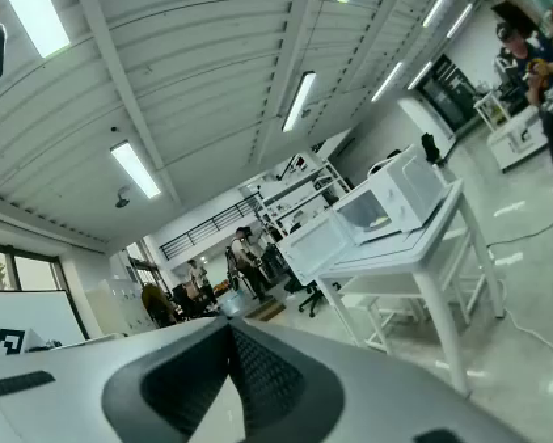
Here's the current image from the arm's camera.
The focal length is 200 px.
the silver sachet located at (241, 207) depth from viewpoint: Not in the image
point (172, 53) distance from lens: 1.26m
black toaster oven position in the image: No black toaster oven in view
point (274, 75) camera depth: 2.35m
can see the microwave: True
